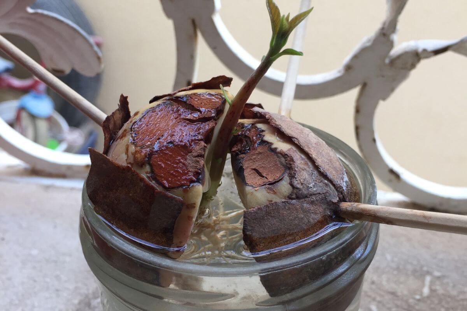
(1) distance from camera to the unfurling leaf at 287,53? In inches, please. Digits only.
Solution: 6.2
(2) Along the viewing direction, how far away is the jar rim? In inches, please. Digits only.
Solution: 6.2
(3) How long is the split avocado pit, as best you can tell? In inches, please. Digits only.
Solution: 2.4
(4) How long do you think the jar rim is? In inches, please. Digits only.
Solution: 2.4
